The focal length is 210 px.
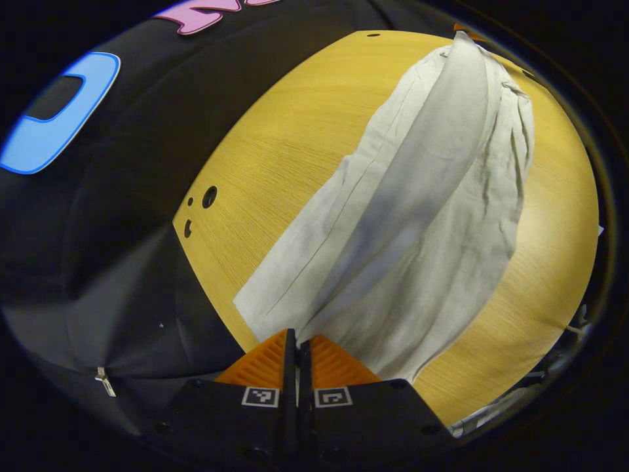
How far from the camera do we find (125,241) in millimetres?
394

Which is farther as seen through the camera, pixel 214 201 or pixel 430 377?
pixel 214 201

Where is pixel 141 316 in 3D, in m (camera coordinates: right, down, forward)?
(-0.463, 0.248, 0.384)

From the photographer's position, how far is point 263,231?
0.986 ft

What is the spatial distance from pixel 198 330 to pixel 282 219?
50.5cm

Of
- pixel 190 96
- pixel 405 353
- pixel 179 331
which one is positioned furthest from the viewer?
pixel 179 331

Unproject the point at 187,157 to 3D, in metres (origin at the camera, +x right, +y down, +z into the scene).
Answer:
(-0.312, -0.227, 0.420)

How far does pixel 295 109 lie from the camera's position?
0.372 metres

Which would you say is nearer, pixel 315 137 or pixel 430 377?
pixel 430 377

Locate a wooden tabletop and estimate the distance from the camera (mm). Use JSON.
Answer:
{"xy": [285, 151], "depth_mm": 339}

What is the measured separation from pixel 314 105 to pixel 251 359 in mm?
453

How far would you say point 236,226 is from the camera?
0.337 metres

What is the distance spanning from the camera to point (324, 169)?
283 millimetres

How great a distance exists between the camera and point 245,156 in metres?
0.401

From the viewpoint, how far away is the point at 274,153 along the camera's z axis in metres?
0.355

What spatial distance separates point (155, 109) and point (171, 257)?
1.556 ft

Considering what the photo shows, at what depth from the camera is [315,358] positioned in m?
0.095

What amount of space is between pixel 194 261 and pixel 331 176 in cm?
32.9
